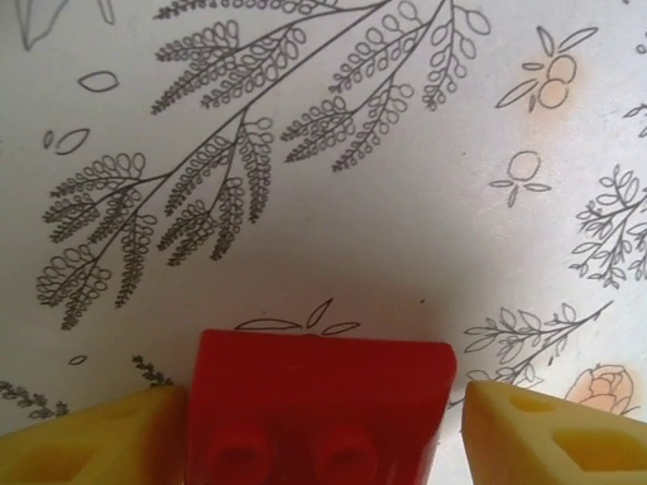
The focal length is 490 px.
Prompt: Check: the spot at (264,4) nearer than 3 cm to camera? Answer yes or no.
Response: No

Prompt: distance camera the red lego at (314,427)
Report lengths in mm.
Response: 76 mm

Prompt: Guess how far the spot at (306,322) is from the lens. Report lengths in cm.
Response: 9.2 cm

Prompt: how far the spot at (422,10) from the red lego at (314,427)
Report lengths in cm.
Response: 6.6 cm

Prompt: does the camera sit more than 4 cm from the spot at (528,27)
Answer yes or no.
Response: Yes

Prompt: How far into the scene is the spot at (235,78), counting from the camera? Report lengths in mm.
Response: 75 mm

